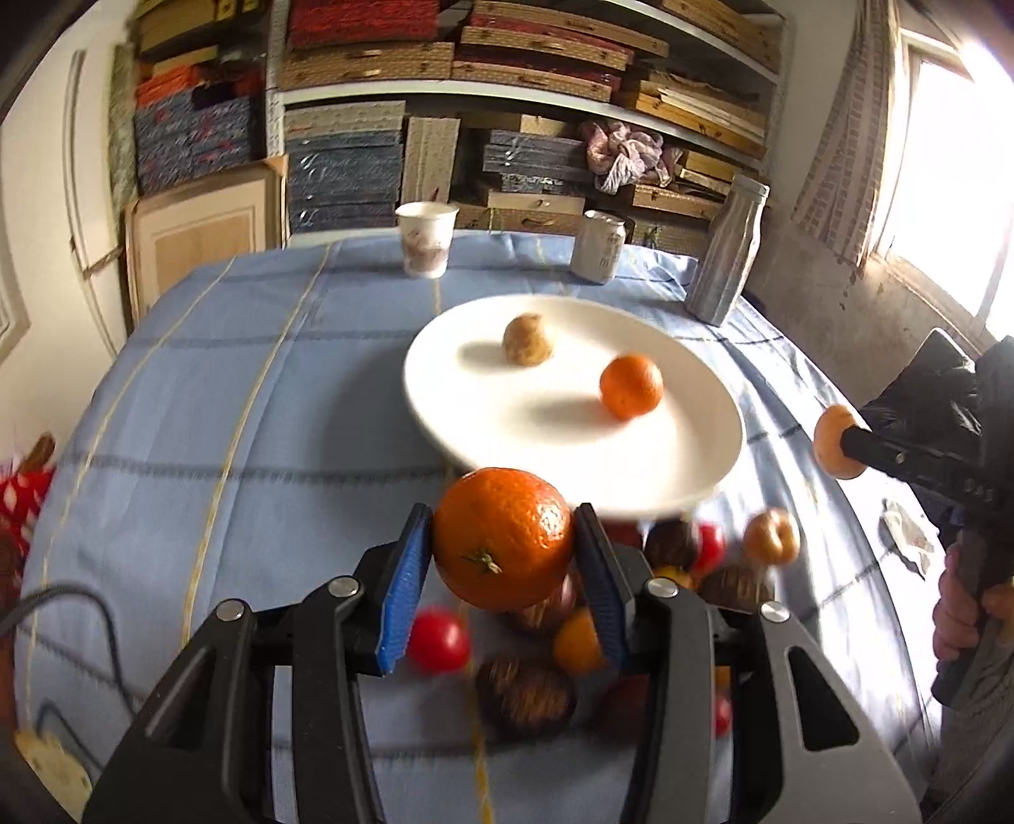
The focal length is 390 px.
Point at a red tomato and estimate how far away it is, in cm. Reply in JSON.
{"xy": [438, 642], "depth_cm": 14.6}
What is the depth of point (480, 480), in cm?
11.6
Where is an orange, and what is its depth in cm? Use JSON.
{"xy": [501, 525], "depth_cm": 10.4}
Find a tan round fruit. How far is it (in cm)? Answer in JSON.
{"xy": [526, 341], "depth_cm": 30.9}
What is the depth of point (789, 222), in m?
1.149
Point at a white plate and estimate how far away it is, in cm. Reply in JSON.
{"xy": [487, 410], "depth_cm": 27.9}
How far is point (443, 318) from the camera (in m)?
0.316
